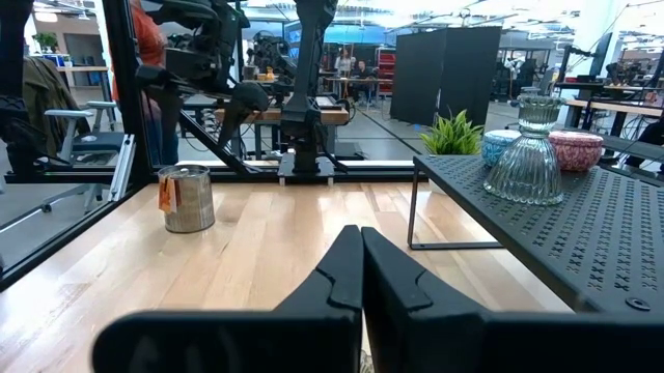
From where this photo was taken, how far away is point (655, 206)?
Approx. 29.8 cm.
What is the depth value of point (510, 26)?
Approx. 409.1 cm.
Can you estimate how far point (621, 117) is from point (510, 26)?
Approx. 162.3 cm.
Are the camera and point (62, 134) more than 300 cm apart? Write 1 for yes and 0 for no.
0
